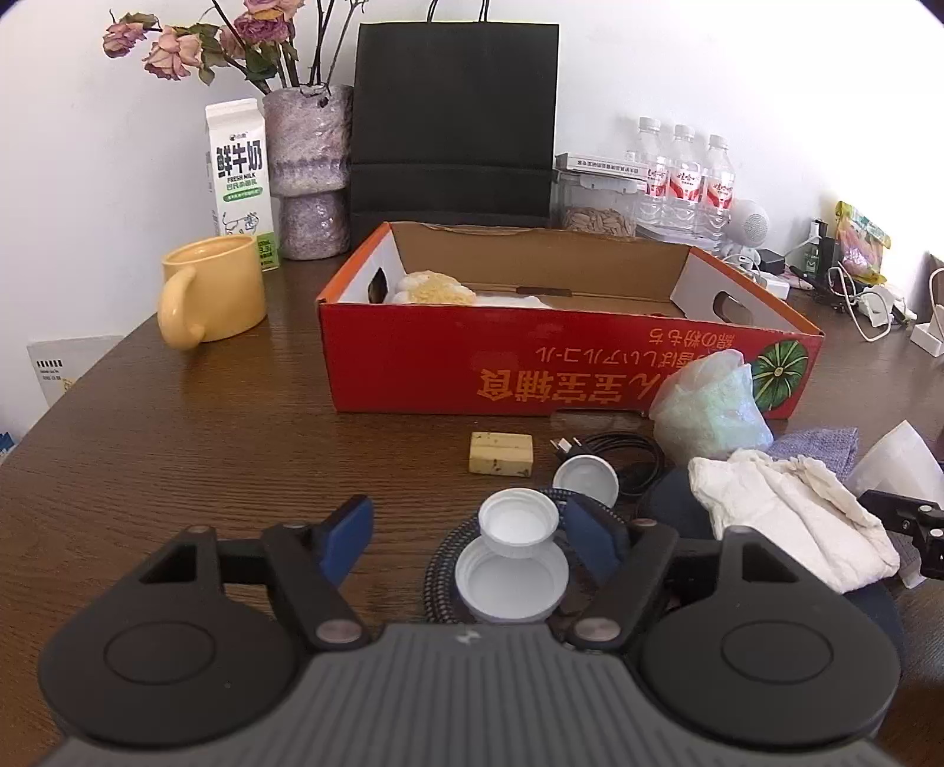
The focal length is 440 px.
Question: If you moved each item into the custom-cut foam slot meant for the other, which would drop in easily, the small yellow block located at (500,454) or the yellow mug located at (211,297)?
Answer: the small yellow block

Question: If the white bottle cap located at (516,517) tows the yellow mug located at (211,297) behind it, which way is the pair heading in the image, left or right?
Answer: right

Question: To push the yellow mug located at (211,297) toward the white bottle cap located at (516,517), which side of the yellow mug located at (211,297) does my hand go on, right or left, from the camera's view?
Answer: left

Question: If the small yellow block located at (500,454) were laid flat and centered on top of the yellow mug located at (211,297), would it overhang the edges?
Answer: no

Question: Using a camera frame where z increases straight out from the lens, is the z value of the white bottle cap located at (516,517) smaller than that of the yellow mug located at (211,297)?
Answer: yes

